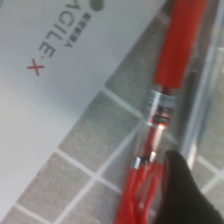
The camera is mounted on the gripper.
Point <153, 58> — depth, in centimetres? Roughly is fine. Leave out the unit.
12
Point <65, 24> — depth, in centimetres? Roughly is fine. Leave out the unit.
12
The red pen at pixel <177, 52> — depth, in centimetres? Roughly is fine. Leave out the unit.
12
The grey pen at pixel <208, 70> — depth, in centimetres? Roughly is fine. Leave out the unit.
13
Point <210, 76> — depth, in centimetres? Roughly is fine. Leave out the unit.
13
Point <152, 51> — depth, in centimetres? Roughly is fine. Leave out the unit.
12
